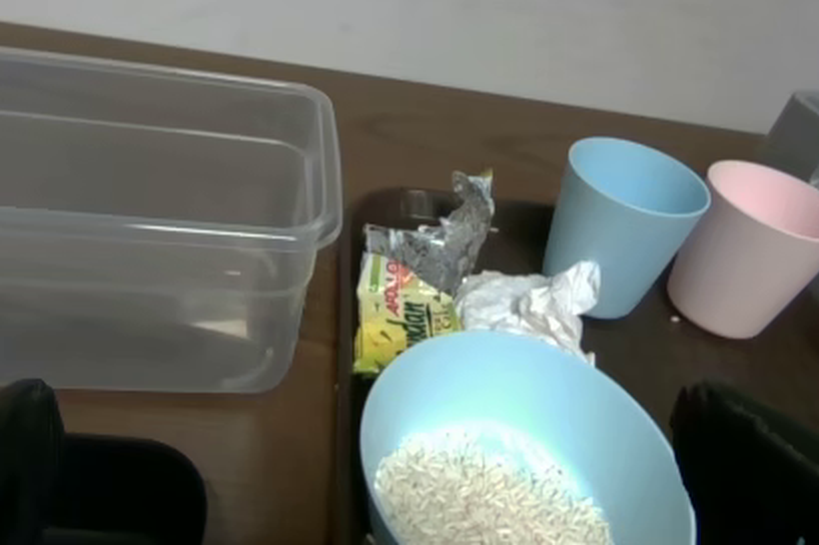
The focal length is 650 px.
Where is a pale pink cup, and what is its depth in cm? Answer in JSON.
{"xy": [779, 245], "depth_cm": 32.6}
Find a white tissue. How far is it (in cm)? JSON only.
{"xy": [531, 305], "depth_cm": 33.2}
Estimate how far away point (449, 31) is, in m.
0.597
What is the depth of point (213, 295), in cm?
25.0
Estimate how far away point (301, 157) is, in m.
0.334
